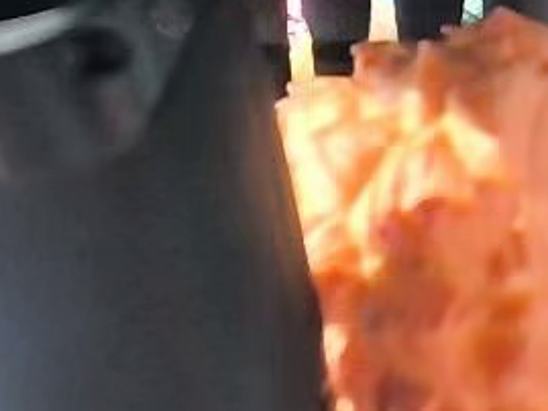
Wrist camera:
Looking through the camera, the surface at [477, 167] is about 8.5cm away.
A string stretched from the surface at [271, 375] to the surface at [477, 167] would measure 4.1cm.
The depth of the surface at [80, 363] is 6.2cm.
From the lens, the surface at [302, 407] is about 7.5cm away.
